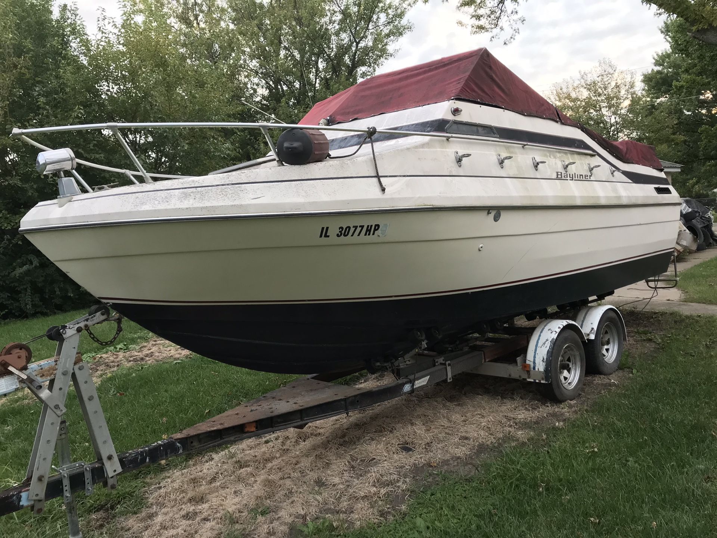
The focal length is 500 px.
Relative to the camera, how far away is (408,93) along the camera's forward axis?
13.3ft

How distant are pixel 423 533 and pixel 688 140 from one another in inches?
1185

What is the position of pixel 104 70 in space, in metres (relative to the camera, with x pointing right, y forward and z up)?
(-6.58, 13.07, 5.15)

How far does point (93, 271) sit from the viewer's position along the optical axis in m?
2.79

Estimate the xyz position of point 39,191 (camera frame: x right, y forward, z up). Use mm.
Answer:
(-8105, 12797, 1978)

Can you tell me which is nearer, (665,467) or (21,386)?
(21,386)

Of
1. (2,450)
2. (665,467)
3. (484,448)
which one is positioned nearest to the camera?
(665,467)

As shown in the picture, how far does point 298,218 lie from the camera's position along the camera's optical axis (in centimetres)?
271

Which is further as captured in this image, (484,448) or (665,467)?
(484,448)

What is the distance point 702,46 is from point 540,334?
15.7m

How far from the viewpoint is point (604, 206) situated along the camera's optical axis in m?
4.70

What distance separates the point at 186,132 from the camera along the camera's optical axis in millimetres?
14195

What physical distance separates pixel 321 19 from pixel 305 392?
63.1 ft

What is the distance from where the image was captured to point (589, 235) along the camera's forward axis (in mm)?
4555

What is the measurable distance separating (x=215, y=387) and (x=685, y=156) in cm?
2939

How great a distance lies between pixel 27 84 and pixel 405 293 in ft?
44.9

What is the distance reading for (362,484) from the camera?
10.4ft

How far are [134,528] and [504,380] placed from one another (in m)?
3.46

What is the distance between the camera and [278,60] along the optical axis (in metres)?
19.2

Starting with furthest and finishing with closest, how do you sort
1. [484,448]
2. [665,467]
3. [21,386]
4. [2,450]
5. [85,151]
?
1. [85,151]
2. [2,450]
3. [484,448]
4. [665,467]
5. [21,386]

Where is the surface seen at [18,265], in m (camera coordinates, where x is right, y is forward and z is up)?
(-8.28, 12.25, 0.08)

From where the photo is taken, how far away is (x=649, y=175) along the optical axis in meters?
5.88

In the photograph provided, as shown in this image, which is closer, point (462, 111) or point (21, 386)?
point (21, 386)
